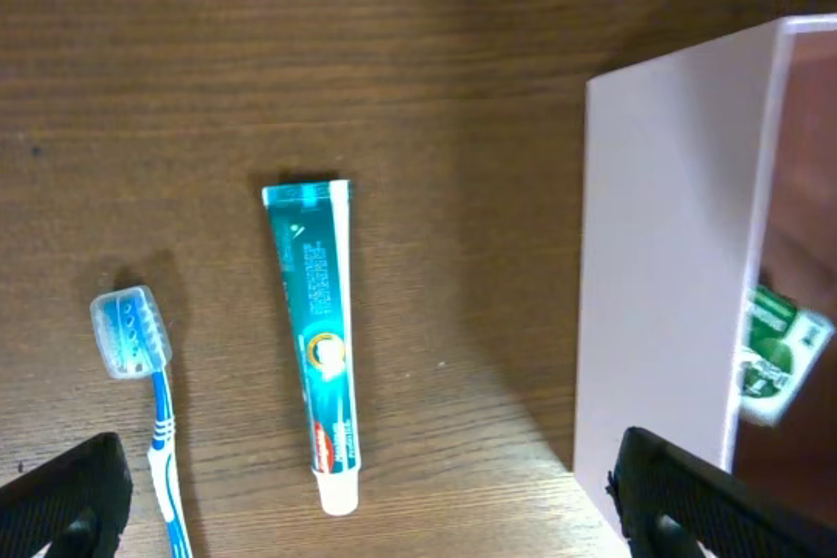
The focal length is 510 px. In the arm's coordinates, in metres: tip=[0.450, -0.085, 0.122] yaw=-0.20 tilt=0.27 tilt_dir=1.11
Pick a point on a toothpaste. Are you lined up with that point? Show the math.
Toothpaste: pixel (318, 335)
Going straight down, the gripper lands at: (355, 297)
Error right in the image: about -0.015 m
Error up in the image: about -0.012 m
Image right, in the arm's axes = (cos(yaw), sin(yaw)) = (cos(-0.20), sin(-0.20)) = (0.980, -0.199)
Image up, in the arm's axes = (-sin(yaw), cos(yaw)) = (0.199, 0.980)
Move = error right * image right + error up * image up = -0.015 * (0.980, -0.199) + (-0.012) * (0.199, 0.980) = (-0.017, -0.009) m
New position = tip + move = (0.450, -0.085) + (-0.017, -0.009) = (0.433, -0.094) m
Length of the move = sqrt((-0.017)^2 + (-0.009)^2) = 0.019 m
Lined up (within 0.02 m)? 0.019 < 0.02, so yes
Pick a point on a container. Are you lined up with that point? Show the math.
Container: pixel (662, 265)
Going straight down, the gripper lands at: (355, 297)
Error right in the image: about 0.102 m
Error up in the image: about 0.024 m
Image right, in the arm's axes = (cos(yaw), sin(yaw)) = (cos(-0.20), sin(-0.20)) = (0.980, -0.199)
Image up, in the arm's axes = (-sin(yaw), cos(yaw)) = (0.199, 0.980)
Move = error right * image right + error up * image up = 0.102 * (0.980, -0.199) + 0.024 * (0.199, 0.980) = (0.105, 0.003) m
New position = tip + move = (0.450, -0.085) + (0.105, 0.003) = (0.555, -0.082) m
Length of the move = sqrt(0.105^2 + 0.003^2) = 0.105 m
Lined up (within 0.02 m)? 0.105 >= 0.02, so no
